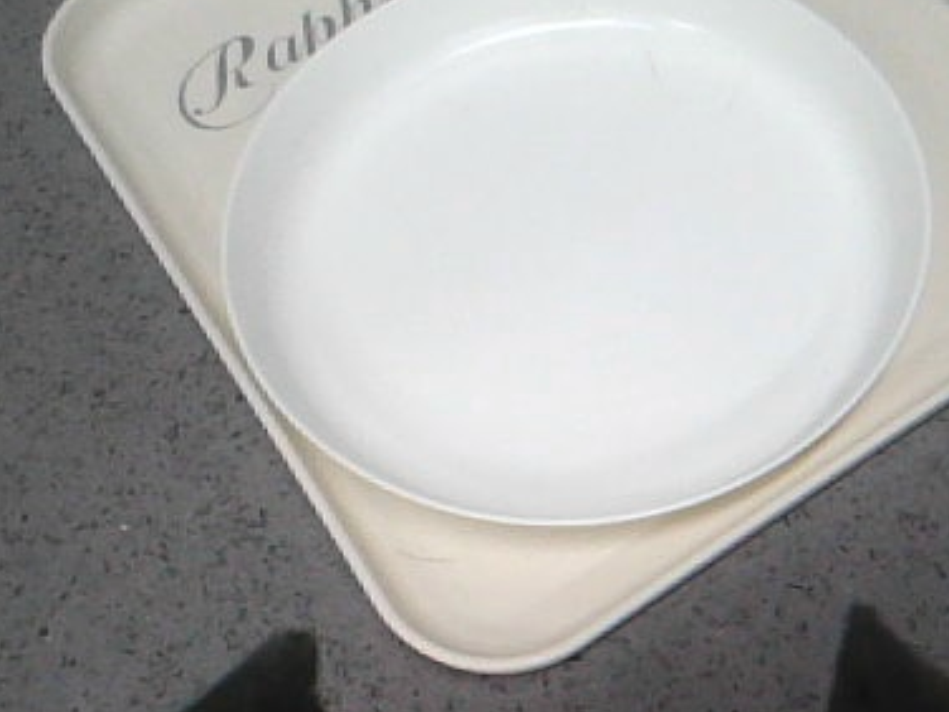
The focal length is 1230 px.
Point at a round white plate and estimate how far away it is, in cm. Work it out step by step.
Position in the image: (576, 228)
Opposite edges: (225, 238), (927, 238)
Size in the image = 927 − 225 = 702 px
Physical size ≈ 18.0 cm
Distance from the camera = focal length × physical size / size in the image = 1230 × 18.0 / 702 = 31.5 cm
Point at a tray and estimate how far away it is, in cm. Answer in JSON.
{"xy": [172, 46], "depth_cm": 38.2}
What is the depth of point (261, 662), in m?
0.106
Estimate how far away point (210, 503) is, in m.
0.310
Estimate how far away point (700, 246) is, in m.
0.332
